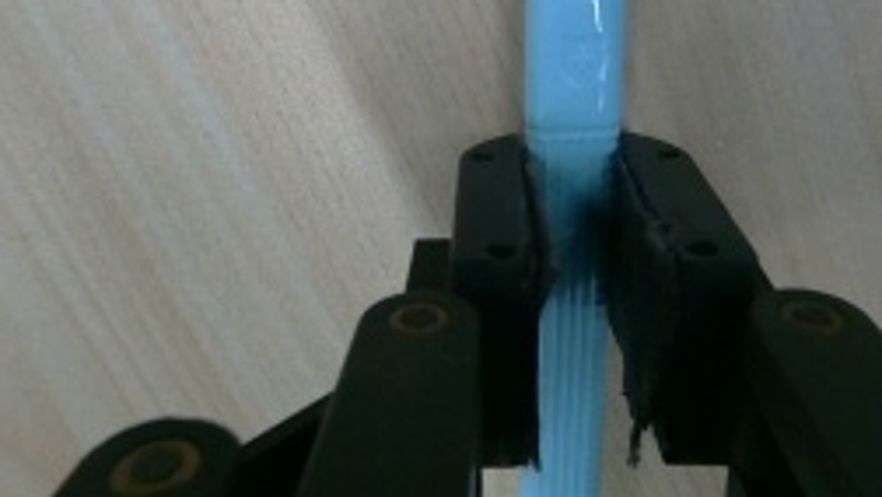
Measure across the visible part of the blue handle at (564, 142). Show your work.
Real span ≈ 1.0 cm
Edge pixels: (525, 142), (616, 144)
Span in the image = √((616 − 525)² + (144 − 142)²) = 91 px
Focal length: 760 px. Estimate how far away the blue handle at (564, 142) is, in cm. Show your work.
Depth = focal length × real span ÷ span in the image = 760 × 1.0 ÷ 91 = 8.4 cm
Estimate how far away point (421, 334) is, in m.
0.065
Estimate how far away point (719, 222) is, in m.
0.074
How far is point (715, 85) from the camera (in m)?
0.101
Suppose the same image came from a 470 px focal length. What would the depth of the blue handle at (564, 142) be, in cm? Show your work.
Depth = focal length × real span ÷ span in the image = 470 × 1.0 ÷ 91 = 5.2 cm
